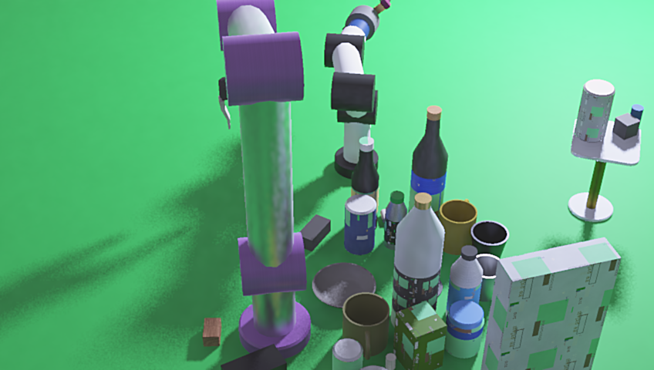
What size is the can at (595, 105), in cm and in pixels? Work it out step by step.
Physical span ~ 13.4 cm
Endpoints: (588, 142), (601, 80)
Span in the image = sqrt((601 - 588)**2 + (142 - 80)**2) = 63 px
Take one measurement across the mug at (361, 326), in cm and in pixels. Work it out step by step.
Physical span ~ 8.5 cm
Endpoints: (342, 326), (388, 326)
Span in the image = 388 - 342 = 46 px
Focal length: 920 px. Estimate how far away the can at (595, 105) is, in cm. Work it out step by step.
Distance = focal length * physical span / span in the image = 920 * 13.4 / 63 = 195.7 cm
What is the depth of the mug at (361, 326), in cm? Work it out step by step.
Distance = focal length * physical span / span in the image = 920 * 8.5 / 46 = 170.0 cm
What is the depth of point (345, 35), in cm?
213.8
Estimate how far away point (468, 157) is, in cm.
226.4
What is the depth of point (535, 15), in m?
2.843
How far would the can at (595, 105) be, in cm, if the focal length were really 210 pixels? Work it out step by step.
Distance = focal length * physical span / span in the image = 210 * 13.4 / 63 = 44.7 cm
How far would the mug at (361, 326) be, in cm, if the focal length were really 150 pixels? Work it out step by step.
Distance = focal length * physical span / span in the image = 150 * 8.5 / 46 = 27.7 cm
